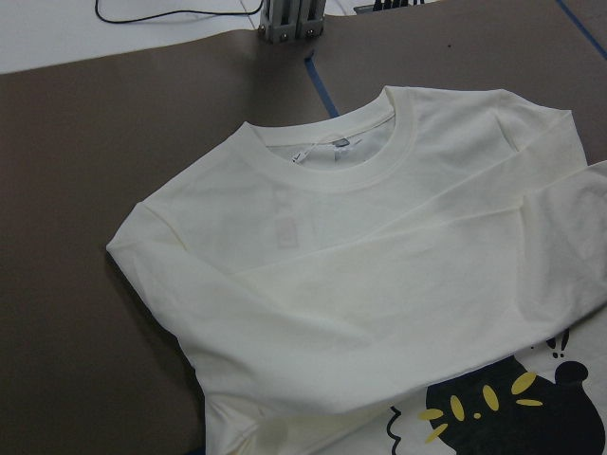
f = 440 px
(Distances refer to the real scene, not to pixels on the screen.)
Q: distance pixel (295,247) and pixel (336,217)
A: ~5.1 centimetres
Q: Camera-to-pixel (295,247) range?
A: ~39.1 centimetres
Q: Estimate the distance between the camera and pixel (391,322).
A: ~37.0 centimetres
Q: Estimate the real-world distance between pixel (512,72) and pixel (566,86).
A: ~7.0 centimetres
